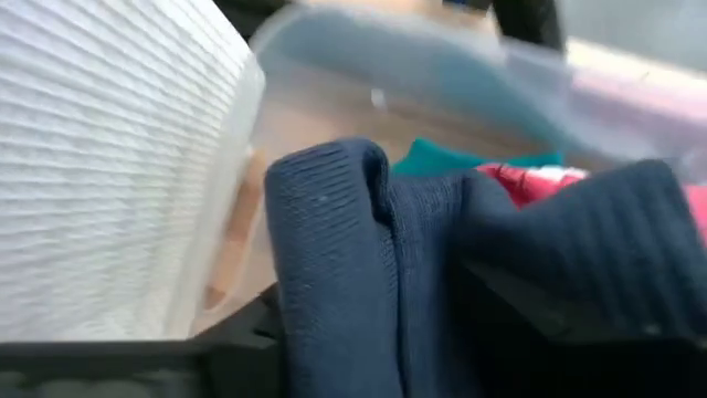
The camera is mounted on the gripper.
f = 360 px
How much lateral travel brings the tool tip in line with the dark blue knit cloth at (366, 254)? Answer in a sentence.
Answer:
Taken left-right from the claw, the dark blue knit cloth at (366, 254) is located 0.4 in left.
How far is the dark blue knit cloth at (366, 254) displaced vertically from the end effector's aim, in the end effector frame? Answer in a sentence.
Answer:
In the gripper frame, the vertical correction needed to align with the dark blue knit cloth at (366, 254) is 0.7 in up.
